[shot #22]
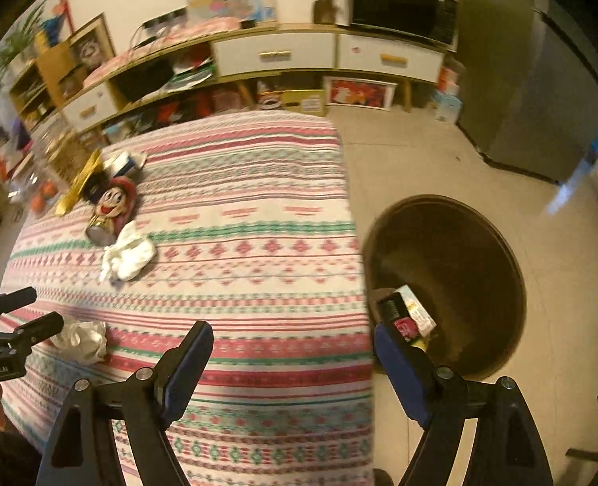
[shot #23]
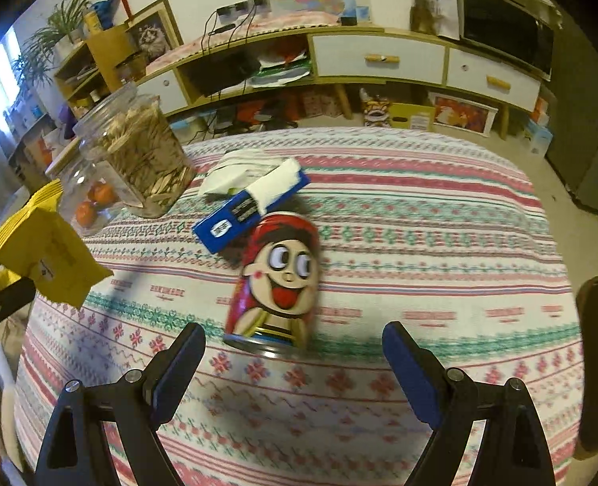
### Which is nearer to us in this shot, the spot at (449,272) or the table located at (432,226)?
spot at (449,272)

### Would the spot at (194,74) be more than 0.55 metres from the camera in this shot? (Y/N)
Y

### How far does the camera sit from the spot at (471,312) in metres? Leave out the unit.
0.141

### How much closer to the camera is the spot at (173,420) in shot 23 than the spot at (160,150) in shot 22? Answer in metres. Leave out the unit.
0.222

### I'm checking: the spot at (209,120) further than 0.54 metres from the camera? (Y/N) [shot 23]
Y

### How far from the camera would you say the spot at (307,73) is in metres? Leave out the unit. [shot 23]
0.703

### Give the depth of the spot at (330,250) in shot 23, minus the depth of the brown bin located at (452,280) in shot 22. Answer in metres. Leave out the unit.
-0.210

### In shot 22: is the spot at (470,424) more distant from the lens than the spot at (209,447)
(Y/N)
Y

